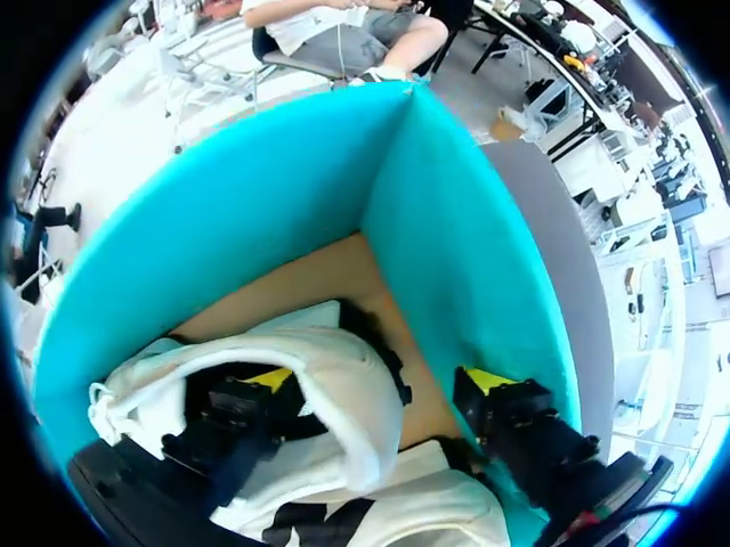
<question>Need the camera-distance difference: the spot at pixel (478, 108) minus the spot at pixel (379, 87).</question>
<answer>Something like 48.2 inches.</answer>
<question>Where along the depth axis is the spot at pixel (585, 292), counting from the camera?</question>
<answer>About 10.0 inches from the camera.</answer>
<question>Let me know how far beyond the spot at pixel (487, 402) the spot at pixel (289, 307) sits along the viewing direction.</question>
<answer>The spot at pixel (289, 307) is 4.0 inches farther back.</answer>
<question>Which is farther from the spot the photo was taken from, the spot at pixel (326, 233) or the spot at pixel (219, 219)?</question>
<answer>The spot at pixel (326, 233), by depth.</answer>
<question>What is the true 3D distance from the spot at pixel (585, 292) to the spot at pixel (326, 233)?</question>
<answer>It's about 13.8 inches.</answer>
